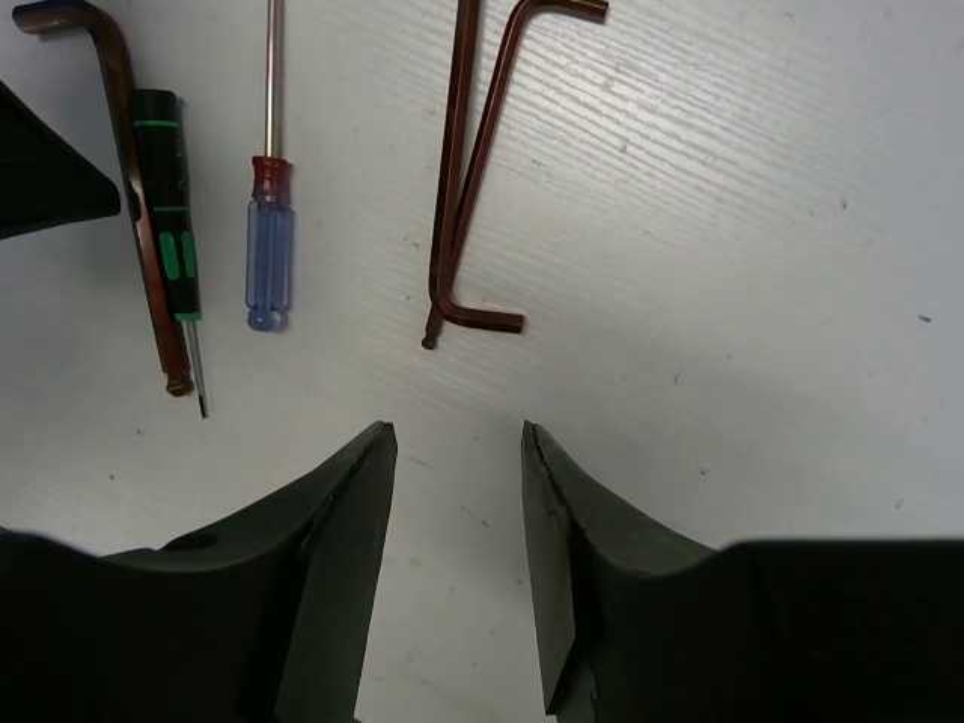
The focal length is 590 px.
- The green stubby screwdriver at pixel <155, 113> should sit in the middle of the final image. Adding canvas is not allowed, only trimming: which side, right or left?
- right
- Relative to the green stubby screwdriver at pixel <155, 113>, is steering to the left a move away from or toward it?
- toward
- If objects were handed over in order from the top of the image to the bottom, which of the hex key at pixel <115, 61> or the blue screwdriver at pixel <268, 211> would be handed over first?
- the hex key
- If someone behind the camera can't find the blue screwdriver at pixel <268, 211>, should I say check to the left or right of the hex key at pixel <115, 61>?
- right
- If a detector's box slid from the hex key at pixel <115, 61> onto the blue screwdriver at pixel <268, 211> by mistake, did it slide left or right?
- right
